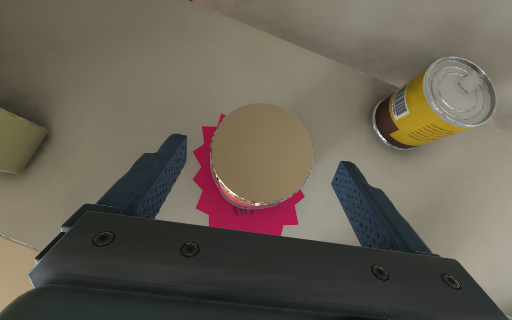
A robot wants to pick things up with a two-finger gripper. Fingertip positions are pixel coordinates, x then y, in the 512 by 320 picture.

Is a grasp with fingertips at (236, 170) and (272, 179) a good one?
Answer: No

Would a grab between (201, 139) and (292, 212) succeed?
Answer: Yes

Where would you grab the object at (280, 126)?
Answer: [[208, 133], [308, 189]]

